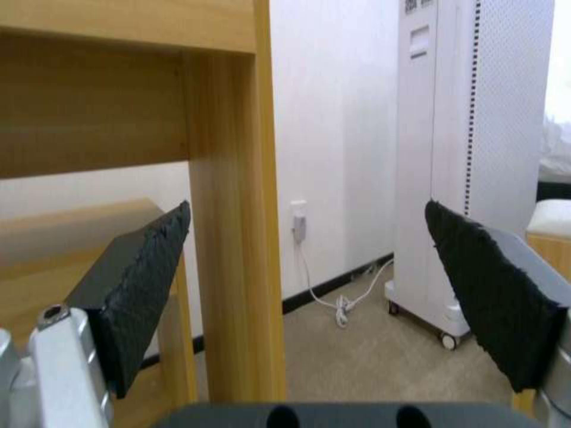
Is the distance from the camera to the white tower appliance at <476, 149> greater than the distance to the spot at pixel <71, 104>? Yes or no?
Yes.

Need depth of the spot at pixel <423, 54> from the camera. Measure in cm.
99.8

Which of the spot at pixel <533, 97> and the spot at pixel <549, 158> is at the front, depth-wise?
spot at pixel <533, 97>

the camera and the spot at pixel <295, 35> more than 80 cm apart? Yes or no?
Yes.

Depth estimate for the spot at pixel <413, 323>, please. Measure in cm.
121.6

How far away does the spot at pixel <459, 342> sit from the point where this was shot in cm?
107.2

